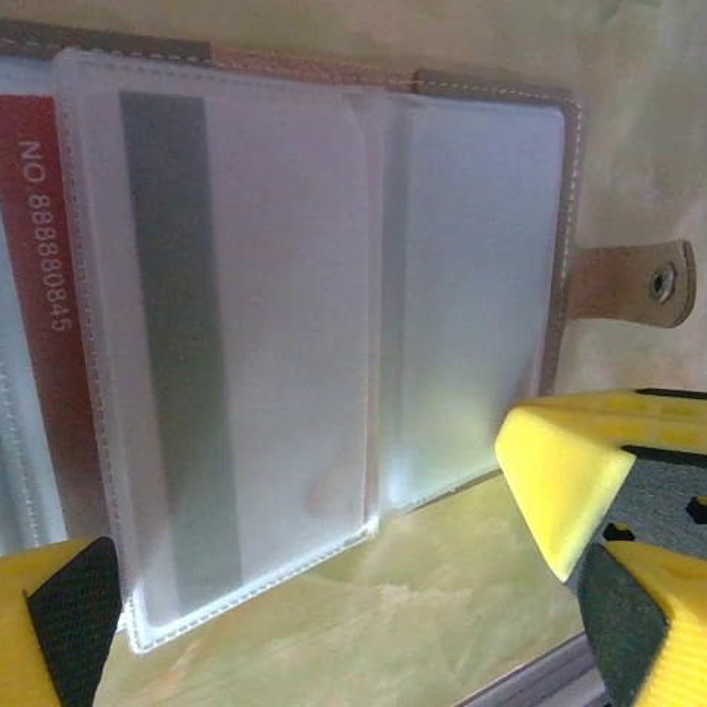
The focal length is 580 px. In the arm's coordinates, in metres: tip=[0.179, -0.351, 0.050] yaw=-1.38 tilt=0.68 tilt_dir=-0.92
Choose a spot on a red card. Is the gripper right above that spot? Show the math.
Red card: at (18, 121)
Where the gripper would land: (282, 482)
Offset right in the image ~ -0.040 m
Offset up in the image ~ 0.063 m
Image right, in the arm's axes = (cos(yaw), sin(yaw)) = (cos(-1.38), sin(-1.38)) = (0.190, -0.982)
Image up, in the arm's axes = (-sin(yaw), cos(yaw)) = (0.982, 0.190)
Move = offset right * image right + offset up * image up = -0.040 * (0.190, -0.982) + 0.063 * (0.982, 0.190) = (0.054, 0.051) m
Target = tip + move = (0.179, -0.351) + (0.054, 0.051) = (0.233, -0.300) m
Length of the move = sqrt(0.054**2 + 0.051**2) = 0.074 m
Lined up (within 0.02 m)? 0.074 >= 0.02, so no
